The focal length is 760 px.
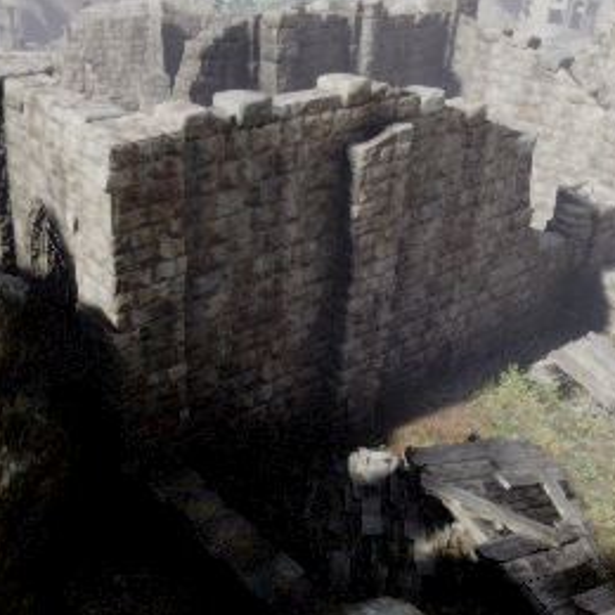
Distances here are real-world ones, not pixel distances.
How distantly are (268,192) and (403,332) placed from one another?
5.87m

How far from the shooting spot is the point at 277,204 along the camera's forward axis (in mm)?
13248

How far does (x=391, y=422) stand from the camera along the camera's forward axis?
17.5m

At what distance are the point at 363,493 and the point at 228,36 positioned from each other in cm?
1434

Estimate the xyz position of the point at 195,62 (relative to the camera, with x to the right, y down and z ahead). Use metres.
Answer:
(-3.42, -7.29, 22.04)

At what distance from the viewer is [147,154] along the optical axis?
1061 centimetres

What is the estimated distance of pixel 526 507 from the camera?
1413 centimetres

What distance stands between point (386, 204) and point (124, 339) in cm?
582

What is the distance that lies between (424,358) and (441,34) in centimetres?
1524

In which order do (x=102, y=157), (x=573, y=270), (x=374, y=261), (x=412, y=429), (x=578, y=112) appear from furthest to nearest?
(x=578, y=112)
(x=573, y=270)
(x=412, y=429)
(x=374, y=261)
(x=102, y=157)

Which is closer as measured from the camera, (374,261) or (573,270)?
(374,261)

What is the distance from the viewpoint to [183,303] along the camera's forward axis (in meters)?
12.2

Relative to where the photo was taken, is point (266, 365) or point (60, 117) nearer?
point (60, 117)

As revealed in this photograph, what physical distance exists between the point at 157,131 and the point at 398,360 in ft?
29.7

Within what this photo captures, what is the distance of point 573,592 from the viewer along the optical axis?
12.6 m

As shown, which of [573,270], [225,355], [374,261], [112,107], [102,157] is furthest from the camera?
[573,270]

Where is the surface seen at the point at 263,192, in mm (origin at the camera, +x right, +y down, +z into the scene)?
(-812, -1982, 12909)

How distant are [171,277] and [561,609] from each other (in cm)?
779

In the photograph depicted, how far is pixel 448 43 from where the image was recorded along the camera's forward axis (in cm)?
2870

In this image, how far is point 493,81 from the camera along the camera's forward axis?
28.1 metres

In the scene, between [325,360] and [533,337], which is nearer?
[325,360]

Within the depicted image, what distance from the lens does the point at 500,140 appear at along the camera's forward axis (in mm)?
17115

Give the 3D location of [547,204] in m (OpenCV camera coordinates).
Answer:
(8.24, -3.68, 27.85)
